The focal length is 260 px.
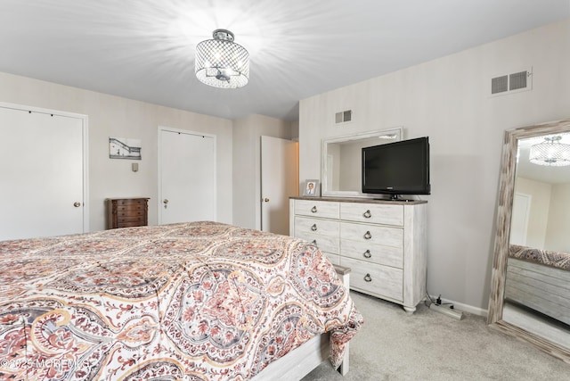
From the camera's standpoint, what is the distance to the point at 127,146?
3719mm

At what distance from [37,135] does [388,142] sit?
13.4ft

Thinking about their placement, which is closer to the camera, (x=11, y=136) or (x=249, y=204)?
(x=11, y=136)

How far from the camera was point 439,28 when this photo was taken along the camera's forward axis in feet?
6.85

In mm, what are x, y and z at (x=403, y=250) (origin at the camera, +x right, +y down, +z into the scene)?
(1084, 548, 2400)

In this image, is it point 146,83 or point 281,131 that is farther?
point 281,131

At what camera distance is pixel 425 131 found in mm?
2670

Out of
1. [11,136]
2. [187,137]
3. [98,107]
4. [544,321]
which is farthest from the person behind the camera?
[187,137]

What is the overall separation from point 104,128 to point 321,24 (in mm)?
3148

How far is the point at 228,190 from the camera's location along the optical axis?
4.85 meters

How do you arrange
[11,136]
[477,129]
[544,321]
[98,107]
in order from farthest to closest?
1. [98,107]
2. [11,136]
3. [477,129]
4. [544,321]

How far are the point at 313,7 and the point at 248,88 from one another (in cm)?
165

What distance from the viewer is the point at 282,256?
1.37m

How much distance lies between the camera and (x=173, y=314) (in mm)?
937

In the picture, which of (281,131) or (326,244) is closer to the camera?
(326,244)

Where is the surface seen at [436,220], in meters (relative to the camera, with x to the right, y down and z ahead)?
(1.51, 0.30, 2.60)

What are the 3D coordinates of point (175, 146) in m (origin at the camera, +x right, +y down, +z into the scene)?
(-1.77, -0.70, 4.20)

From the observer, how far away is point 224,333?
3.41ft

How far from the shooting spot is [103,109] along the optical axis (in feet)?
11.5

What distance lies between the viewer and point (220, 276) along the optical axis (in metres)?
1.10

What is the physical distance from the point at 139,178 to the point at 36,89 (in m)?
1.47

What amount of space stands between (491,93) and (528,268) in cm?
148

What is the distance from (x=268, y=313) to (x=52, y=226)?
336 cm
